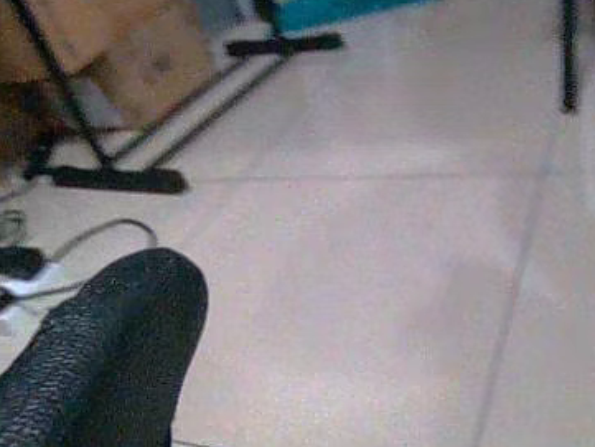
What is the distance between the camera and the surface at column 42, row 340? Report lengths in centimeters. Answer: 7.2 centimeters
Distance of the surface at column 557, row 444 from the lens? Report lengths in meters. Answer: 0.637 meters
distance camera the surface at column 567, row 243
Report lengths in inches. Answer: 33.5 inches
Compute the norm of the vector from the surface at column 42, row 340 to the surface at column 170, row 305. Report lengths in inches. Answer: 0.7 inches
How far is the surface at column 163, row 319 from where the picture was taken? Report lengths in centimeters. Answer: 8.4 centimeters
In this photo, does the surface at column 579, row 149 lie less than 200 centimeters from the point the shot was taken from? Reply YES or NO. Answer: YES
